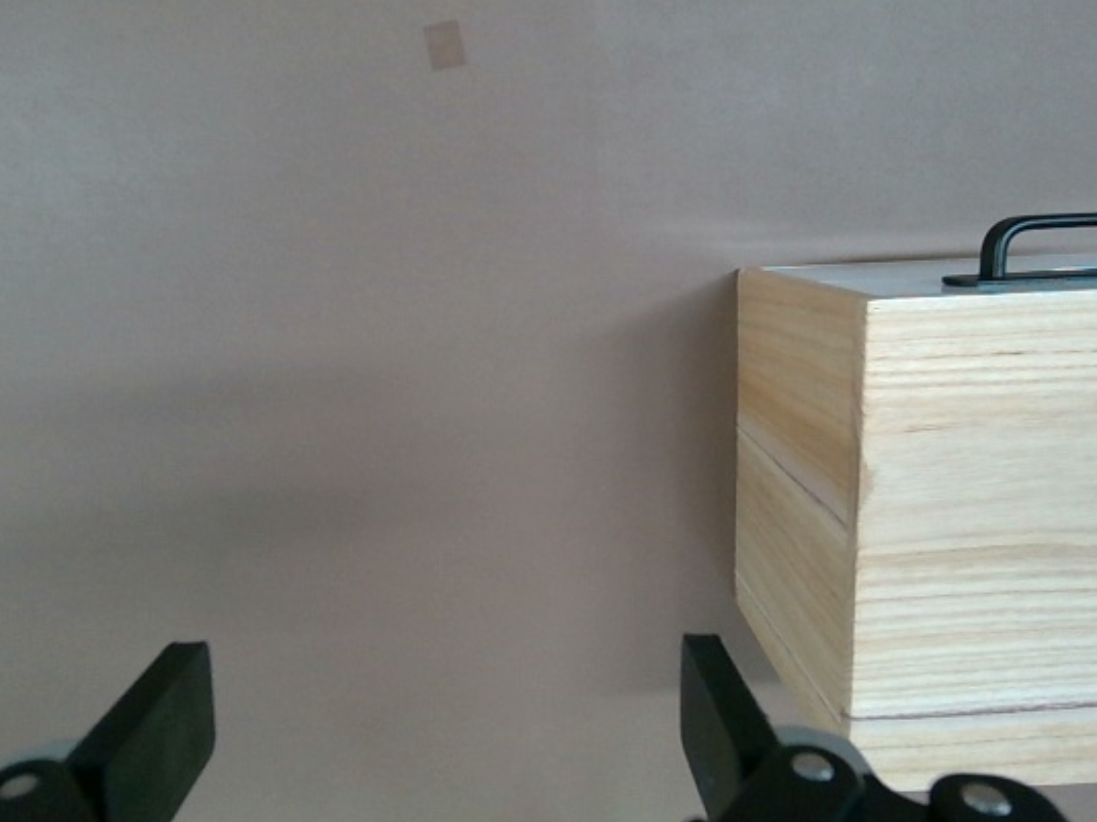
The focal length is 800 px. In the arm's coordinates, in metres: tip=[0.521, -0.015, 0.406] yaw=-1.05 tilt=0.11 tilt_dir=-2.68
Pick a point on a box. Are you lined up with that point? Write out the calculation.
Box: at (942, 445)
Where the gripper would land: (489, 331)
Error right in the picture: about 0.216 m
Error up in the picture: about -0.025 m
Picture right, in the arm's axes = (cos(yaw), sin(yaw)) = (cos(-1.05), sin(-1.05)) = (0.498, -0.867)
Picture up, in the arm's axes = (-sin(yaw), cos(yaw)) = (0.867, 0.498)
Move = error right * picture right + error up * picture up = 0.216 * (0.498, -0.867) + (-0.025) * (0.867, 0.498) = (0.086, -0.200) m
Target = tip + move = (0.521, -0.015) + (0.086, -0.200) = (0.607, -0.215) m
Length of the move = sqrt(0.086^2 + (-0.200)^2) = 0.218 m
Lined up (within 0.02 m)? 0.218 >= 0.02, so no
